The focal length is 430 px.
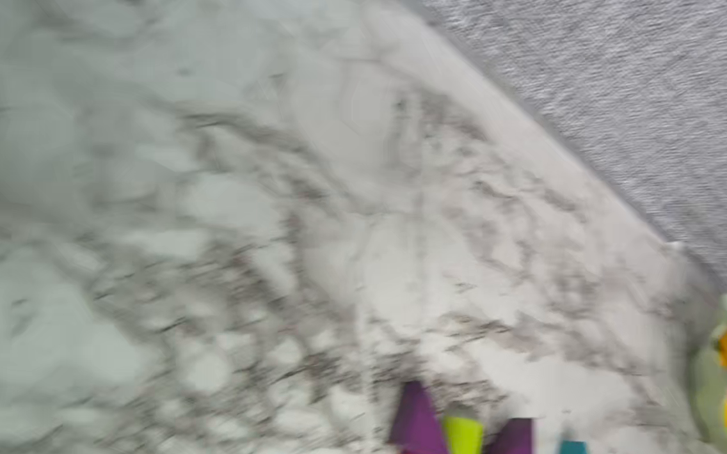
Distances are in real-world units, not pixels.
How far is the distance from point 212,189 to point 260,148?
4.1 cm

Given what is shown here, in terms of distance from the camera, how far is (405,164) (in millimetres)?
357

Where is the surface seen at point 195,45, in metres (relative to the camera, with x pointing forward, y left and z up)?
(0.317, 0.102, 0.107)

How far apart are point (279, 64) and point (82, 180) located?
0.142m

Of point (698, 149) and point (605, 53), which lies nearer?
point (605, 53)

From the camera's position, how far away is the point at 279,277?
0.291 meters

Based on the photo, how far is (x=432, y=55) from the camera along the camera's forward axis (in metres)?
0.406

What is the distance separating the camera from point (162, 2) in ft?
1.041

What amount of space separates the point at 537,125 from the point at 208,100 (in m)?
0.315

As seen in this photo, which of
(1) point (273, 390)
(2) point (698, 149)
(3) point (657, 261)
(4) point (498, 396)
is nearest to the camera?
(1) point (273, 390)

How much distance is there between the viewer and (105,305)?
0.252 metres

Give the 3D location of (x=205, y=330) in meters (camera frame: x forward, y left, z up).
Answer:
(0.266, 0.087, -0.057)

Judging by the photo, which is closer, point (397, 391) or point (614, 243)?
point (397, 391)

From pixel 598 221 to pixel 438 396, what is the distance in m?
0.279

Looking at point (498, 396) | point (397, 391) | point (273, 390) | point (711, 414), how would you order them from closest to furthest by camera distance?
point (273, 390)
point (397, 391)
point (498, 396)
point (711, 414)

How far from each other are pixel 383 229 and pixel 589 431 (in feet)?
0.853

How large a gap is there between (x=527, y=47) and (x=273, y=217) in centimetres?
31.9

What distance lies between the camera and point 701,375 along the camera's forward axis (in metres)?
0.408

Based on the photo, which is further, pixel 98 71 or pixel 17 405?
pixel 98 71

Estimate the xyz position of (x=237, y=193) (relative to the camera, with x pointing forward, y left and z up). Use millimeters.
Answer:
(297, 75, 18)

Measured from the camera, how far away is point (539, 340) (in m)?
0.360

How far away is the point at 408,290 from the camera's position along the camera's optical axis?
1.064 feet

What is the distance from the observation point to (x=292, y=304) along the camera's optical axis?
289 mm
